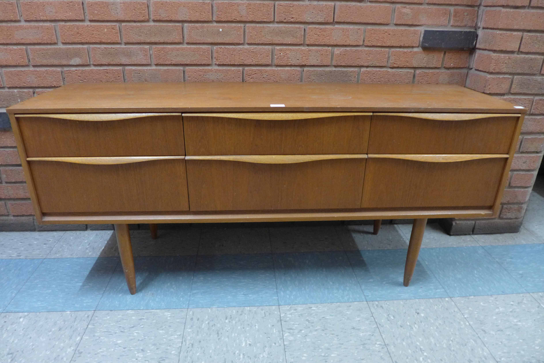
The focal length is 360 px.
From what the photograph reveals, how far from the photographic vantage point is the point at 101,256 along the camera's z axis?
5.98 ft

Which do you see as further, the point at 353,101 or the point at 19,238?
the point at 19,238

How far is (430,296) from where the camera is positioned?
1604 millimetres

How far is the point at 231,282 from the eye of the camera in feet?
5.43

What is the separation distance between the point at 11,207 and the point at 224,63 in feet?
4.55

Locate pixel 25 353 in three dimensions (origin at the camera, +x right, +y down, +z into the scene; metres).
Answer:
(-0.88, 0.61, 1.29)

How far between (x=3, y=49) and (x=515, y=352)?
8.18 ft

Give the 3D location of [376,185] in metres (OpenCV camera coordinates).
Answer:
(0.40, 0.01, 1.37)

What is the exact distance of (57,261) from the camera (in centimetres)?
177

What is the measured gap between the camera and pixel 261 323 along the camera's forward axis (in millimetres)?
1438

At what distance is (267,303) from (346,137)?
0.78 m

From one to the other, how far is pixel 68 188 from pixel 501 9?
1989 mm

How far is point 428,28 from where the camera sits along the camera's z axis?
1.78 metres

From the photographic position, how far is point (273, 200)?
1.37 metres

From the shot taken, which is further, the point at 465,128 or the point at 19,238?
the point at 19,238

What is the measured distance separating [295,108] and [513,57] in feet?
4.05

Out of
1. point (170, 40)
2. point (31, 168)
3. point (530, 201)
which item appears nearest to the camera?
point (31, 168)

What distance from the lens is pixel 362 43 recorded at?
1783 mm

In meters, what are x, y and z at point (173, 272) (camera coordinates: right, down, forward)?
(-0.47, 0.43, 1.73)

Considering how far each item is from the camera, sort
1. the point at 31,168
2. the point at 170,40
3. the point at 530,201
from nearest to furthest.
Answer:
the point at 31,168
the point at 170,40
the point at 530,201

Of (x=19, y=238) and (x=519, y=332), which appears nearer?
(x=519, y=332)

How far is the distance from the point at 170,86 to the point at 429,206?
122cm

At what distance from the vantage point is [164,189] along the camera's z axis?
4.36 feet
